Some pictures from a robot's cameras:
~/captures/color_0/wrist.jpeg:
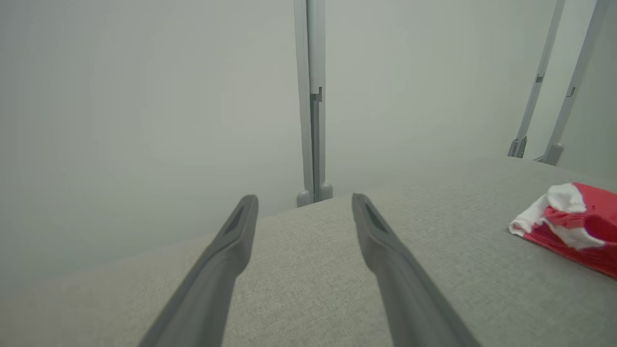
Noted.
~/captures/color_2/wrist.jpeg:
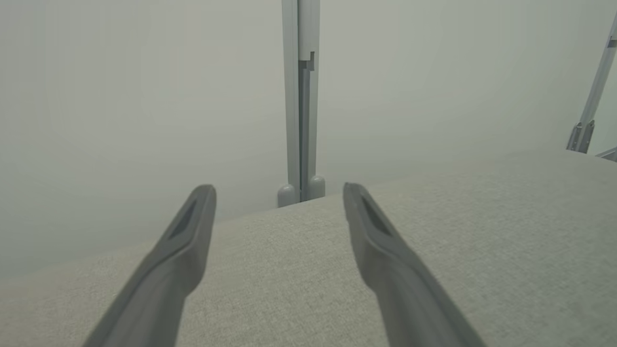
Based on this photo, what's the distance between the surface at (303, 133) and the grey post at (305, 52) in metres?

0.160 m

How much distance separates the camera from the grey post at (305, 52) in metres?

0.597 m

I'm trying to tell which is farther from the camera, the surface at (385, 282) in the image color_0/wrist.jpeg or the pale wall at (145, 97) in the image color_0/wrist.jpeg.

the pale wall at (145, 97) in the image color_0/wrist.jpeg

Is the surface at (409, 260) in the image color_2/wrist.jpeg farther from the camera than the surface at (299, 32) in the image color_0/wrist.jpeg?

no

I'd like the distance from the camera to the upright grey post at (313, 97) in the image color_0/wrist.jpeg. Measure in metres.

0.580 m

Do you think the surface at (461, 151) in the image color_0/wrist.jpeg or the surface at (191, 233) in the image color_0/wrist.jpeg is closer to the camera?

the surface at (191, 233) in the image color_0/wrist.jpeg

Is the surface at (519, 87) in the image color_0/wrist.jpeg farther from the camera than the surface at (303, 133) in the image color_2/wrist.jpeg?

yes

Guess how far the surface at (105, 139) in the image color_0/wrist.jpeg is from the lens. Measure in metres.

0.417 m

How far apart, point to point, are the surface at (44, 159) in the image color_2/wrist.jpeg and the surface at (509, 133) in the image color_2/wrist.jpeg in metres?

1.093 m

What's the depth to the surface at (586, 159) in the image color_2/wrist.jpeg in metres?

0.501 m

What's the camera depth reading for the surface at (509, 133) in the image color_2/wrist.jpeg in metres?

0.945 m

